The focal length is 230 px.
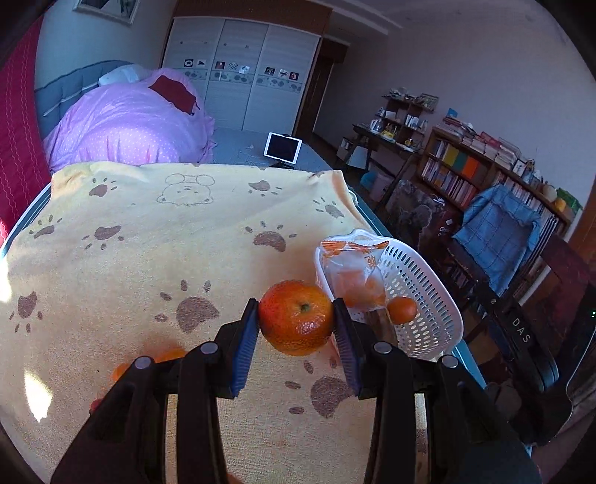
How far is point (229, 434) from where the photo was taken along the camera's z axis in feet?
0.441

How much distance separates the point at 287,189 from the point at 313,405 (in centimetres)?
38.5

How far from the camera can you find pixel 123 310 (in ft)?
0.592

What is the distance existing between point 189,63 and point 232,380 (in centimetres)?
395.0

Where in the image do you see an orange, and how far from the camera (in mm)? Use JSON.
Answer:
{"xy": [296, 317], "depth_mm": 99}

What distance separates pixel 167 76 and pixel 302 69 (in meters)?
2.348

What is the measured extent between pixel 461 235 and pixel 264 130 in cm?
320.6

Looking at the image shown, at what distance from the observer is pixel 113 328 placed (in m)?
0.162

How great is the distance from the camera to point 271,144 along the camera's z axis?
141.2 cm

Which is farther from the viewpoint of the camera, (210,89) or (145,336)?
(210,89)

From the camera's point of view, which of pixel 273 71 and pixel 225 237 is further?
pixel 273 71

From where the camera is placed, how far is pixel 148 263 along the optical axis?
0.752 ft

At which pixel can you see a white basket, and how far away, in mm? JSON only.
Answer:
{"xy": [428, 293], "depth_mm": 256}

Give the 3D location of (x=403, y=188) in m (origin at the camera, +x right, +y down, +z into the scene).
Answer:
(0.993, -0.526, 1.915)

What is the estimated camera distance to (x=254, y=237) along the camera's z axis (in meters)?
0.316

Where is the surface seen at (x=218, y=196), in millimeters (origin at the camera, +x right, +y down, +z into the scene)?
(-136, -87, 379)

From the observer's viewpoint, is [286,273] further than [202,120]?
No

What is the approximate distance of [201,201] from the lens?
0.356m

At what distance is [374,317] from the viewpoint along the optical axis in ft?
0.789
